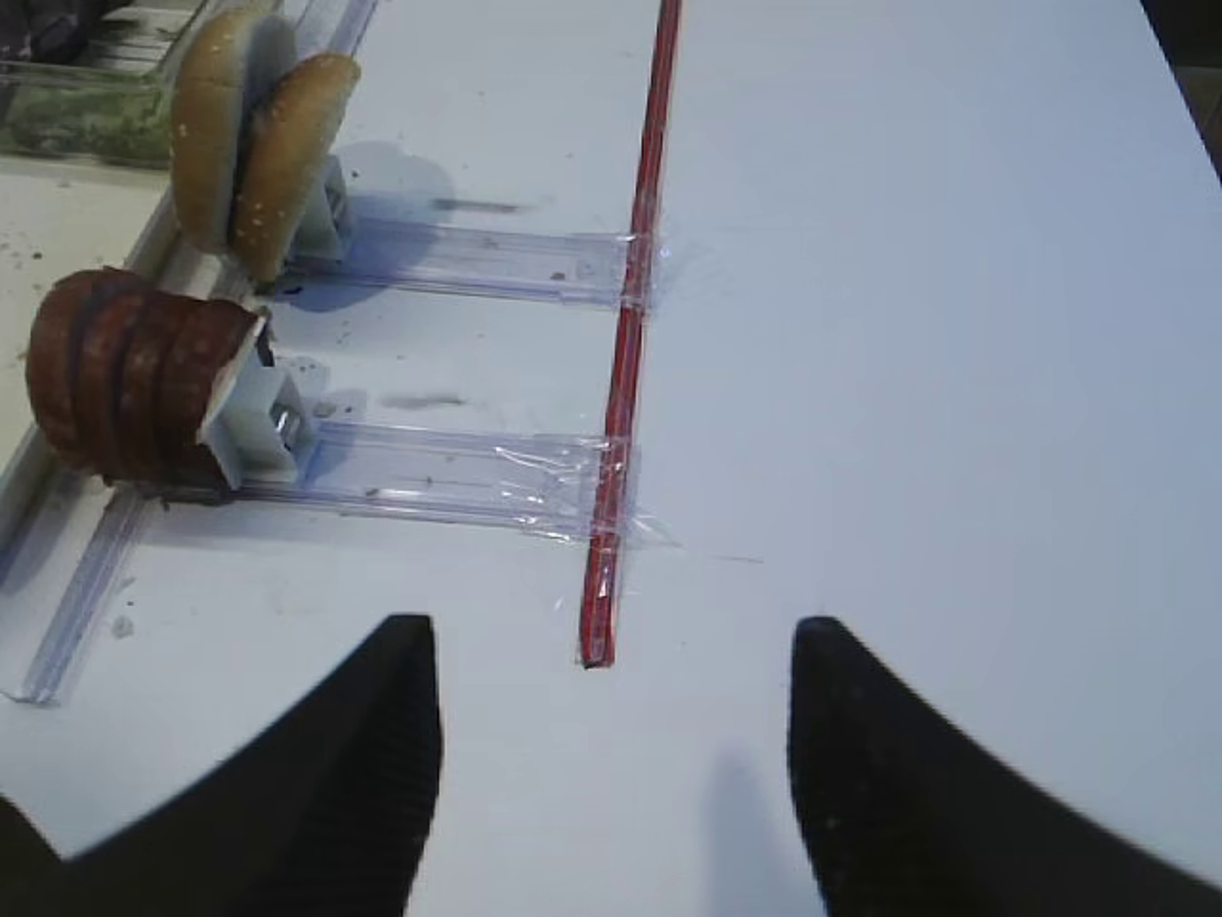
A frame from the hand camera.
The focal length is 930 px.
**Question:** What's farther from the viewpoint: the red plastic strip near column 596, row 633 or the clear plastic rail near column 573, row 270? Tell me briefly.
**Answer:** Looks like the clear plastic rail.

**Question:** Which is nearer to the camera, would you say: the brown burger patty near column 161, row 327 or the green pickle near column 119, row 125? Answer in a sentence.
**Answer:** The brown burger patty is closer.

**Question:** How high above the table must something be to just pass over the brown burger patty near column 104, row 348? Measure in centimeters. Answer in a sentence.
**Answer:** It reaches 6.5 cm.

